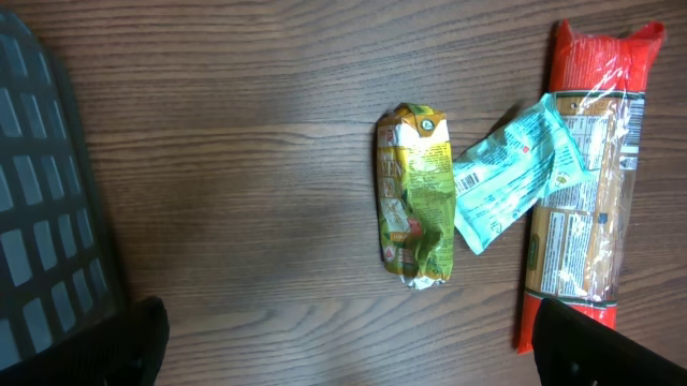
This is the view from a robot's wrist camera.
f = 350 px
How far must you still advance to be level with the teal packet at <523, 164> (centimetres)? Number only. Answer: 20.2
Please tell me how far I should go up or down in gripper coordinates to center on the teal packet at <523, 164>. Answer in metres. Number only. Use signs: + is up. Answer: -0.034
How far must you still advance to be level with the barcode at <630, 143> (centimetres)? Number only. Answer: 21.0
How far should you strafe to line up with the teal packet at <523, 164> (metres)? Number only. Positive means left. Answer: -0.149
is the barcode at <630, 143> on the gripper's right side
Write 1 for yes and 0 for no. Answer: 1
